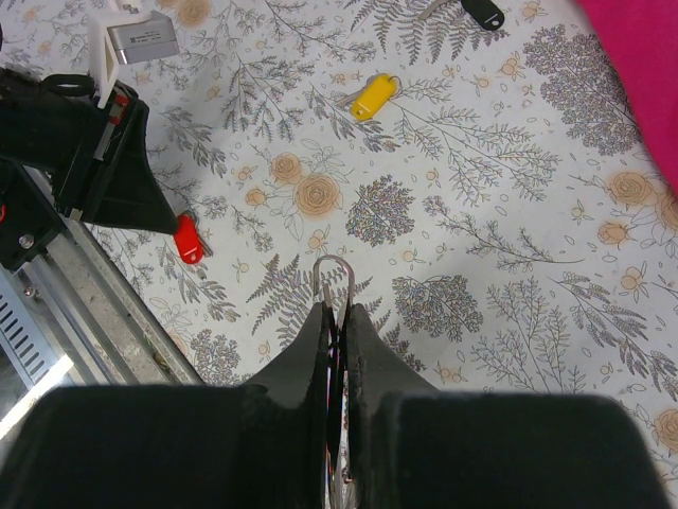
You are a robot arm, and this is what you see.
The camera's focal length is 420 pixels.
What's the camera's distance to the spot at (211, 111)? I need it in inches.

16.1in.

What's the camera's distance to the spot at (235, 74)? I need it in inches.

16.2in.

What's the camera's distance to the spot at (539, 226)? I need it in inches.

12.8in.

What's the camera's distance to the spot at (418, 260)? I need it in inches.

13.3in.

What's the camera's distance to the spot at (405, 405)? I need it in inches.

1.3in.

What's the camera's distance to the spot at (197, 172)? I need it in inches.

15.6in.

